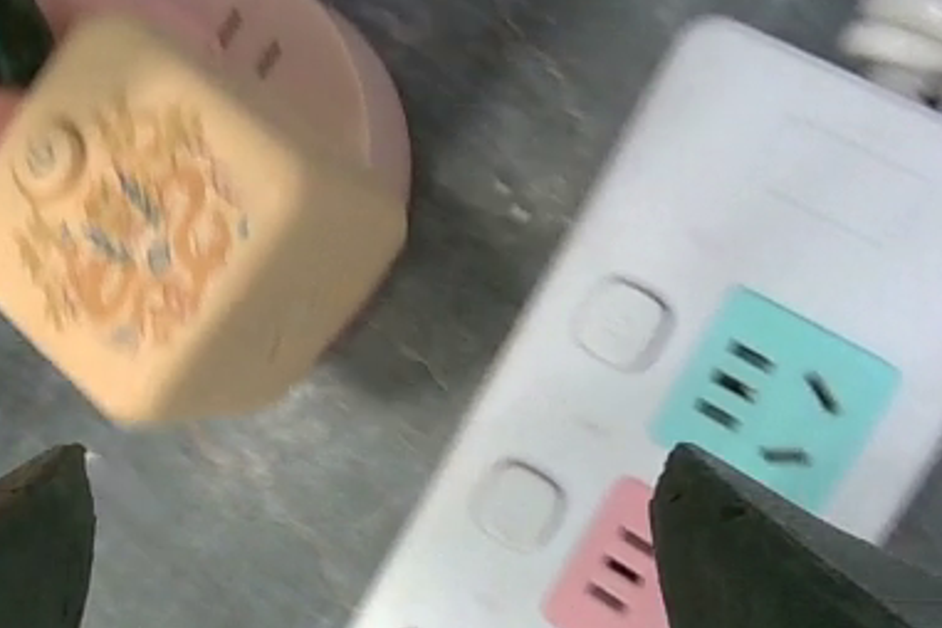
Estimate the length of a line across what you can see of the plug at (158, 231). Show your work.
Actual size ≈ 7.1 cm
Edge pixels: (10, 127), (323, 348)
Size in pixels = √((323 − 10)² + (348 − 127)²) = 383 px
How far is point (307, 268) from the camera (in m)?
0.185
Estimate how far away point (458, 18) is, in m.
0.252
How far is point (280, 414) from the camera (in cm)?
26.6
